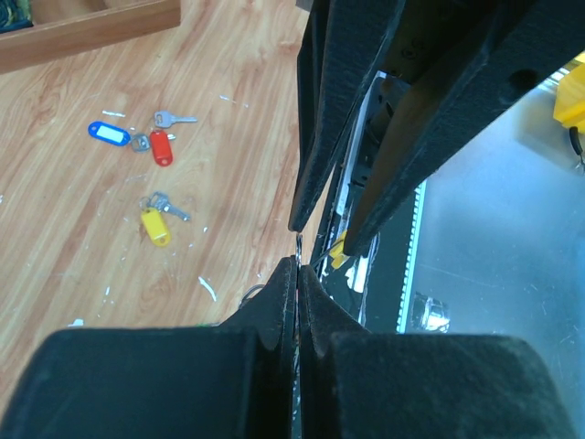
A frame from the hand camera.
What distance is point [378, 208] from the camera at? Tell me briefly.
The camera is separated from point [378, 208] by 4.9in.
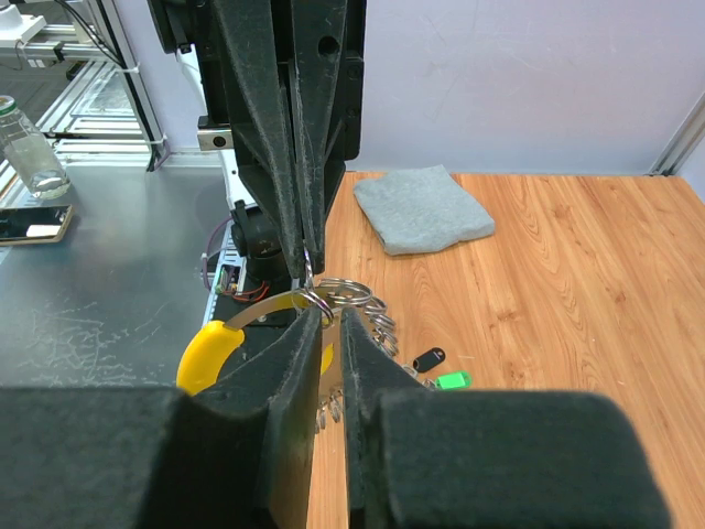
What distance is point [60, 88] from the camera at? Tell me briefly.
The camera is separated from point [60, 88] by 40.2in.
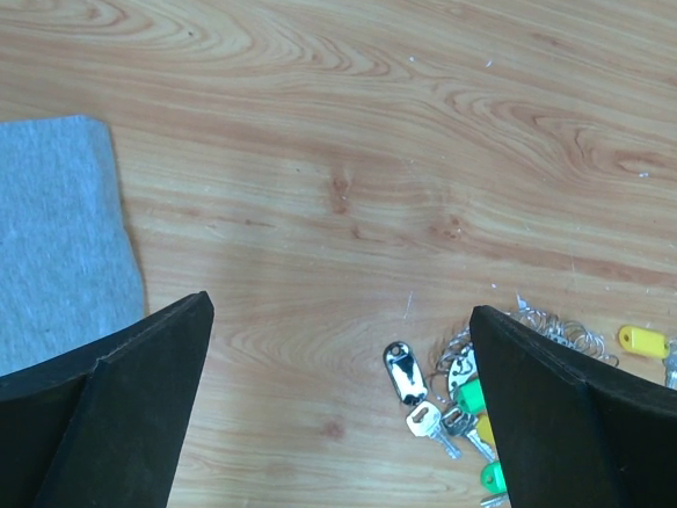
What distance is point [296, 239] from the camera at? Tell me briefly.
The camera is separated from point [296, 239] by 12.6in.
